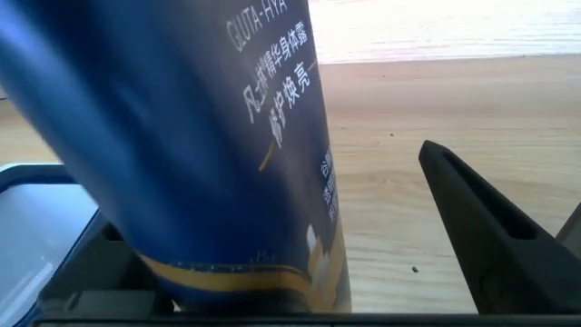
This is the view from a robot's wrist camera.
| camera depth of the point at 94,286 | 64 mm |
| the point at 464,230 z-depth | 92 mm |
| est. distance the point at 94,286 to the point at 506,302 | 98 mm |
